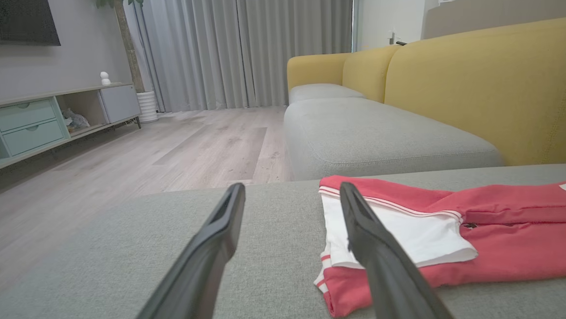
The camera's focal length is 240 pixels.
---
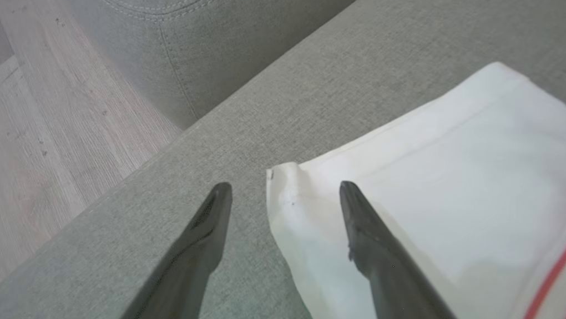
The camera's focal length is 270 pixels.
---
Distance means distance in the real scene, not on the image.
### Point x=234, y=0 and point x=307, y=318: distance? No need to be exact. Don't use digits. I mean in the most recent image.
Twenty-six centimetres

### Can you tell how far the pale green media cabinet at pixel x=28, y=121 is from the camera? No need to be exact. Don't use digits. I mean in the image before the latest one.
One hundred fifty-two centimetres

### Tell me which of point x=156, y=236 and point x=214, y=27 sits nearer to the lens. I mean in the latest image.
Point x=156, y=236

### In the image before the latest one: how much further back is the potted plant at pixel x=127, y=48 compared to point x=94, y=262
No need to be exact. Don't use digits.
Two hundred fifty-six centimetres

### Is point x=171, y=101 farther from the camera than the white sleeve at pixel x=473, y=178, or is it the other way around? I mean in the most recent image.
Point x=171, y=101

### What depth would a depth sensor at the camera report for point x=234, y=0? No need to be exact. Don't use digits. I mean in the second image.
Twenty-five centimetres

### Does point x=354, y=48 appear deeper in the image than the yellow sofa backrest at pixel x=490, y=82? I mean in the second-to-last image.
Yes

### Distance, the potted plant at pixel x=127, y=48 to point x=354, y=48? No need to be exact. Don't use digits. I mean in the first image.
Two hundred eighty-six centimetres

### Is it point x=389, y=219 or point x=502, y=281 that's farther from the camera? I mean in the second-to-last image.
Point x=389, y=219

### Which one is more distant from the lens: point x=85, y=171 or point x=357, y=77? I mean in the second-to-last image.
Point x=357, y=77

